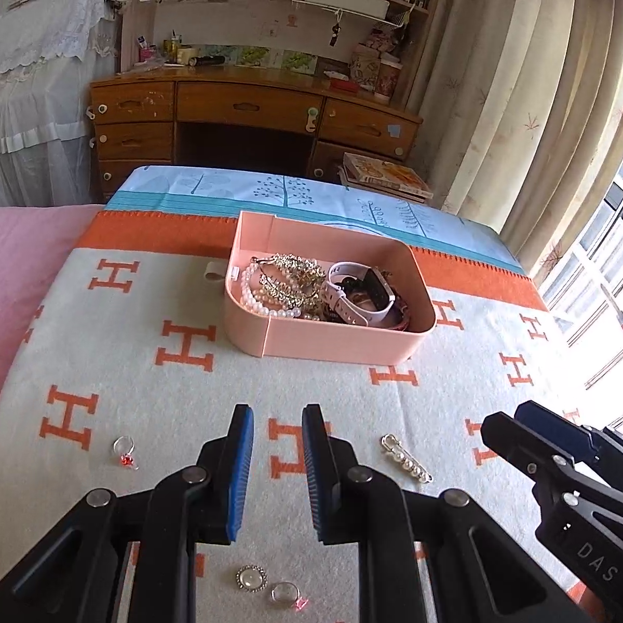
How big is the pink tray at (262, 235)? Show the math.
Physical size ~ 18.6 cm
Edge pixels: (225, 278), (435, 317)
Size in pixels = sqrt((435 - 225)**2 + (317 - 278)**2) = 214 px
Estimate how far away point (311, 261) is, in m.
0.336
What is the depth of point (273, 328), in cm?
23.0
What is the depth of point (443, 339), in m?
0.300
